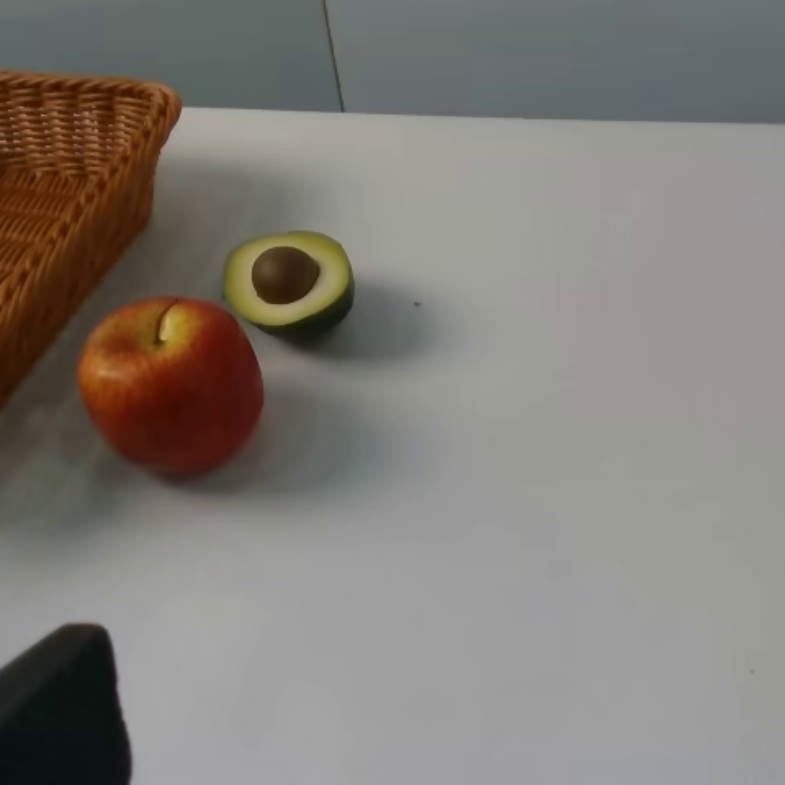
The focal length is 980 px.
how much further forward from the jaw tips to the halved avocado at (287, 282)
About 385 millimeters, forward only.
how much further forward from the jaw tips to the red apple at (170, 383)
About 299 millimeters, forward only.
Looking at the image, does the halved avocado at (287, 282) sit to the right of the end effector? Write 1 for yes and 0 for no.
0
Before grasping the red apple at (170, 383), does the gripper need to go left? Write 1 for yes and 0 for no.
1
